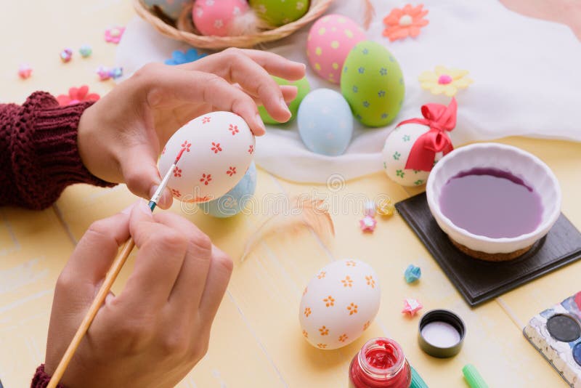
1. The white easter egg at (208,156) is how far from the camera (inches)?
About 21.0 in from the camera.
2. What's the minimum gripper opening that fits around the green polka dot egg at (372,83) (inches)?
Probably around 1.7 in.
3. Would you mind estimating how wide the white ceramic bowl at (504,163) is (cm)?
Just about 8.7 cm.
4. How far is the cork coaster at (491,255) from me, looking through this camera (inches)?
Close to 23.7 in.
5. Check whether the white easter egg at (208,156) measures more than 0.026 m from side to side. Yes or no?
yes
